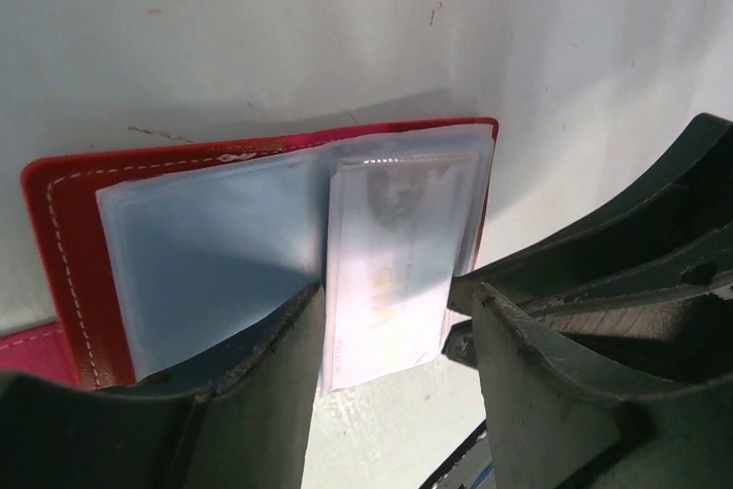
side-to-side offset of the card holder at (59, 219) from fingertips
For the fingers to line up with the card holder at (59, 219), the hand should shift 0.076 m to the left.
